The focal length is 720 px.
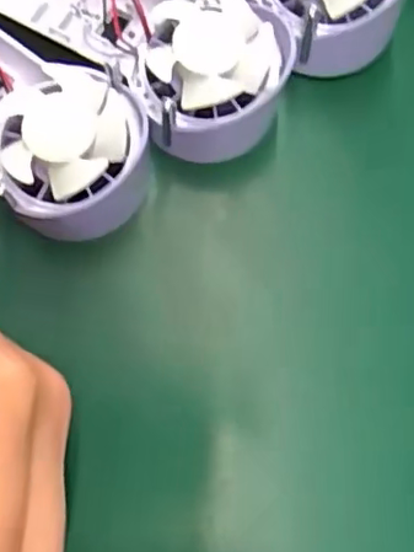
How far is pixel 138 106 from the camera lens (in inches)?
10.74

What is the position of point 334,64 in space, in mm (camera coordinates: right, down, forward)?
(54, -90, 300)

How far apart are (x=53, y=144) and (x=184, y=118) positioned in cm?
5.2

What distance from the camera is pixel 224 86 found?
0.262m

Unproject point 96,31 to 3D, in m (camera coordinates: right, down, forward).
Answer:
(-0.047, -0.103, 0.292)

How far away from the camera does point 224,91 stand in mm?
263

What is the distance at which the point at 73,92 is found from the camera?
0.860ft

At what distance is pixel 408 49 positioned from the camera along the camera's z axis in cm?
47.9

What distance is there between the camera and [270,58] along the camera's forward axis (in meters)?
0.265

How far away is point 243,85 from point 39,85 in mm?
80

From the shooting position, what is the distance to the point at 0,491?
17.1cm

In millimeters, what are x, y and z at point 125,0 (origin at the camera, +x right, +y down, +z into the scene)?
(-34, -116, 290)

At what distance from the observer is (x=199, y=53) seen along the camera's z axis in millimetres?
263

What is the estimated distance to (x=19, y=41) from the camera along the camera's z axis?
0.913 ft
